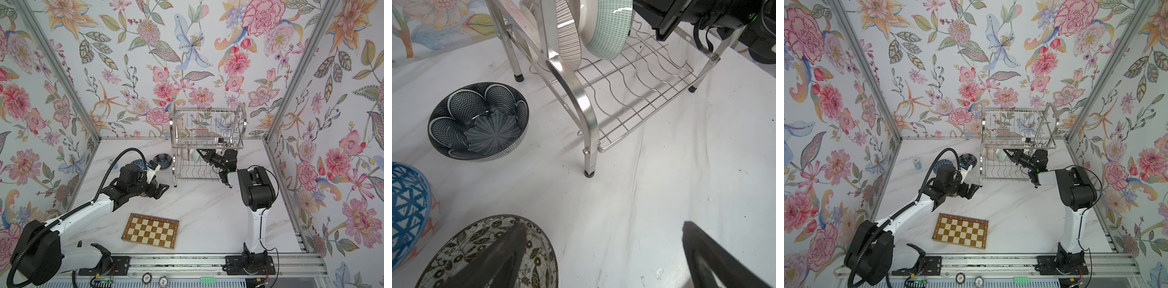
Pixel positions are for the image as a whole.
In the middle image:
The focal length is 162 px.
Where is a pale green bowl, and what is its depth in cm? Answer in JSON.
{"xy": [608, 32], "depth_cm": 21.6}
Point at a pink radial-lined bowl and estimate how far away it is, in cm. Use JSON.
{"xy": [569, 37], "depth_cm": 21.2}
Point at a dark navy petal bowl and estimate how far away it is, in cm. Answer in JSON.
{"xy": [476, 122], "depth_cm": 24.9}
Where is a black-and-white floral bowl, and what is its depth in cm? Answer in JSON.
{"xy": [541, 259], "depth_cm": 18.6}
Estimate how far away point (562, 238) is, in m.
0.215
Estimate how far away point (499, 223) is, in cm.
17.3
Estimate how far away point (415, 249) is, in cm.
15.5
